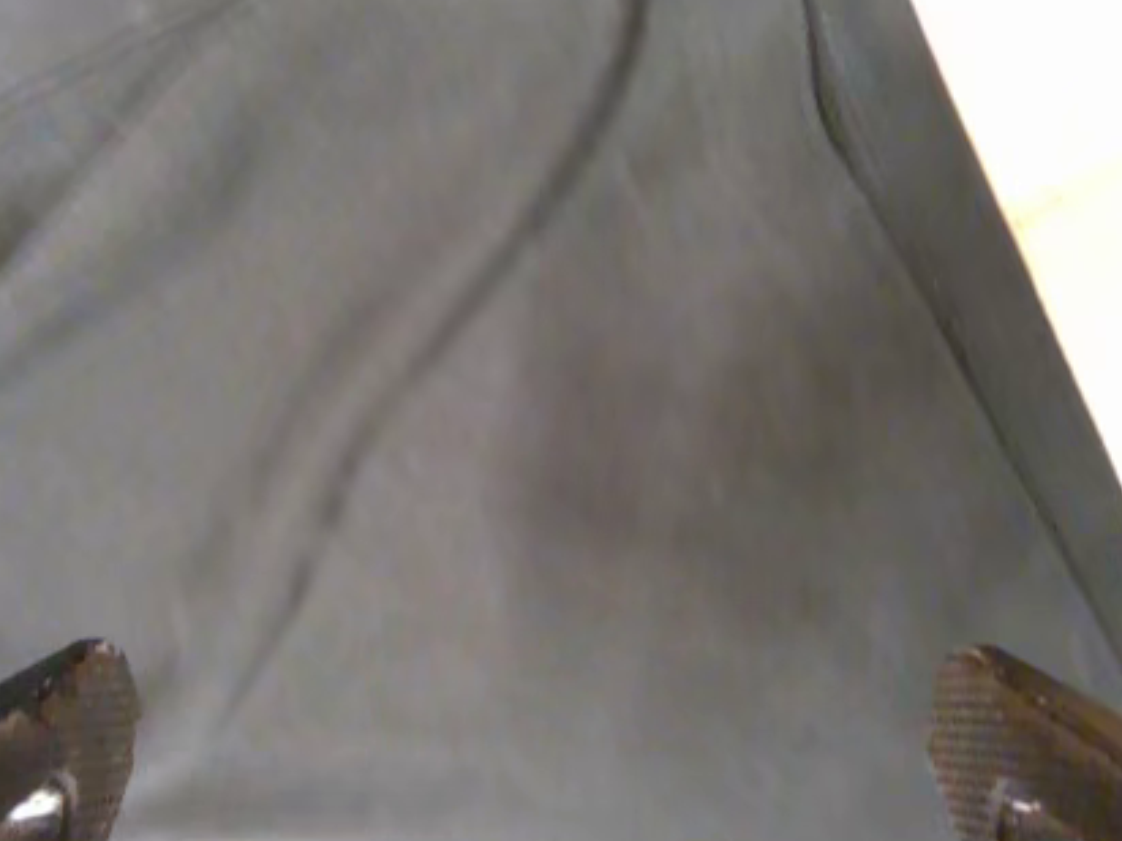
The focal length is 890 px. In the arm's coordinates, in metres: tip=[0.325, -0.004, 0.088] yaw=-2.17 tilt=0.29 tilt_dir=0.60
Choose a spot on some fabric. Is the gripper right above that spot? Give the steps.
Fabric: pixel (355, 311)
Going straight down, the gripper lands at: (659, 390)
Offset right in the picture ≈ -0.070 m
Offset up in the picture ≈ 0.010 m
Picture right, in the arm's axes = (cos(yaw), sin(yaw)) = (cos(-2.17), sin(-2.17)) = (-0.564, -0.826)
Picture up, in the arm's axes = (-sin(yaw), cos(yaw)) = (0.826, -0.564)
Move = offset right × picture right + offset up × picture up = -0.070 × (-0.564, -0.826) + 0.010 × (0.826, -0.564) = (0.048, 0.052) m
Goal = tip + move = (0.325, -0.004) + (0.048, 0.052) = (0.373, 0.048) m
Distance to move = √(0.048² + 0.052²) = 0.071 m
Lined up (within 0.02 m)? 0.071 ≥ 0.02, so no
